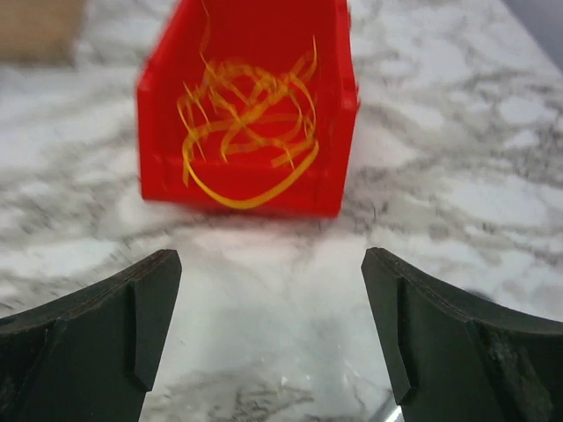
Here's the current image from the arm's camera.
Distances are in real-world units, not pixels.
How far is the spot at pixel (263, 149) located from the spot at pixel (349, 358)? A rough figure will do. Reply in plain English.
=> The direct distance between the spot at pixel (263, 149) and the spot at pixel (349, 358) works out to 153 millimeters.
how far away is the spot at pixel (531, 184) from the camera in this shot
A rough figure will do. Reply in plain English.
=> The camera is separated from the spot at pixel (531, 184) by 269 millimeters.
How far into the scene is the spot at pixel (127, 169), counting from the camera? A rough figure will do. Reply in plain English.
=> The spot at pixel (127, 169) is at a depth of 252 millimeters.
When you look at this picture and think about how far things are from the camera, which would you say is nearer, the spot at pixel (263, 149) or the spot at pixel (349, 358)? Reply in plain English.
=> From the camera's viewpoint, the closer of the spot at pixel (263, 149) and the spot at pixel (349, 358) is the spot at pixel (349, 358).
